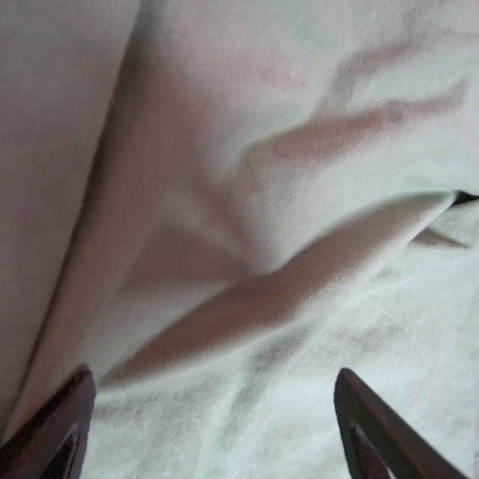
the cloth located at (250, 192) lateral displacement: 1.7 cm to the right
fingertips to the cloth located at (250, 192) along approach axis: 5.0 cm
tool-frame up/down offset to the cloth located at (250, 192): 4.6 cm up
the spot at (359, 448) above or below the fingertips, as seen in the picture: below
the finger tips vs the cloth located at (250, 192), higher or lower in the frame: lower
